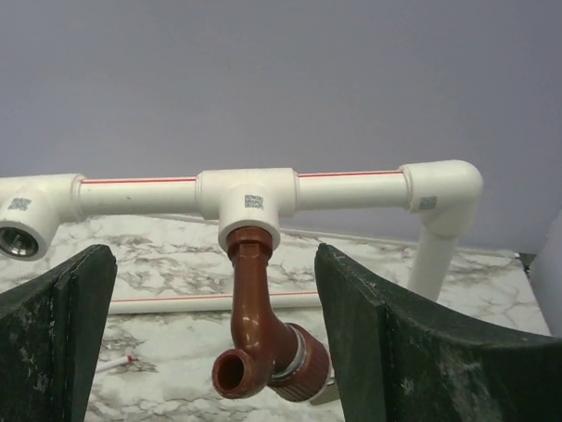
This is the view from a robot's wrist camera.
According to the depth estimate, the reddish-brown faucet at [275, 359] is 7.6 inches from the camera.
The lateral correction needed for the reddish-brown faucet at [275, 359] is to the right.
